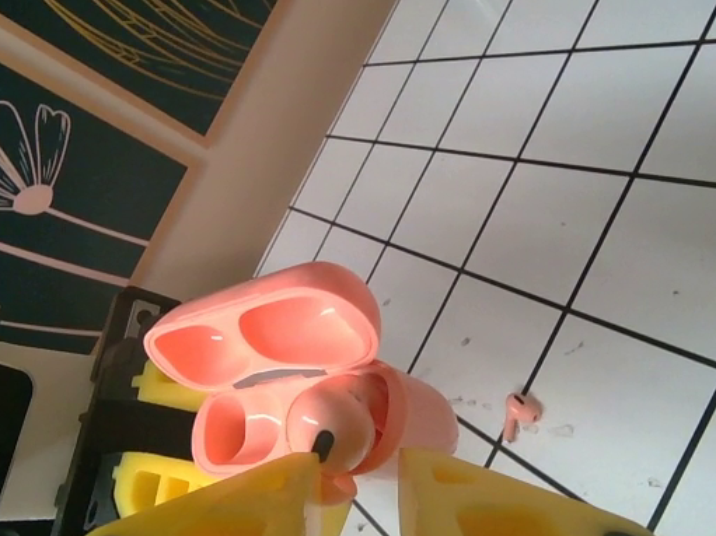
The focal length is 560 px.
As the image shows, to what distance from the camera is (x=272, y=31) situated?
69.9 cm

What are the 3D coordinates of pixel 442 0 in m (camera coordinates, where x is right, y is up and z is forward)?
(0.094, 0.301, 0.625)

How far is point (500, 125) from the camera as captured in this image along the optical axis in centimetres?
47.7

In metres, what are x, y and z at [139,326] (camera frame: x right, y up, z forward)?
(-0.075, -0.020, 0.188)

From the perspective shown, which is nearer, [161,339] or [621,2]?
[161,339]

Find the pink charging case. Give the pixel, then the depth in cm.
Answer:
[269, 353], 11.1 cm

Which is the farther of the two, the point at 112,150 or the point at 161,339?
the point at 112,150

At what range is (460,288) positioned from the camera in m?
0.439

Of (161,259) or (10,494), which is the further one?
(161,259)

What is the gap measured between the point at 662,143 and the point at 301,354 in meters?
0.344

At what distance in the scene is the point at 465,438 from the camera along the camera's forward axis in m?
0.382

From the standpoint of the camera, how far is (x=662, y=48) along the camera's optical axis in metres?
0.392

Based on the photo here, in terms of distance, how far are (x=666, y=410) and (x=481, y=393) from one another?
0.392 feet

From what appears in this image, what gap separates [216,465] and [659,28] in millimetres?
431

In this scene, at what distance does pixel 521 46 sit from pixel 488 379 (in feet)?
0.993

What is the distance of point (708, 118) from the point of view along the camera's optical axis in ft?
1.140

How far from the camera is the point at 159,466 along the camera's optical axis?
0.453ft

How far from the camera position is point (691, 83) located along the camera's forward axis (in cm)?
36.6
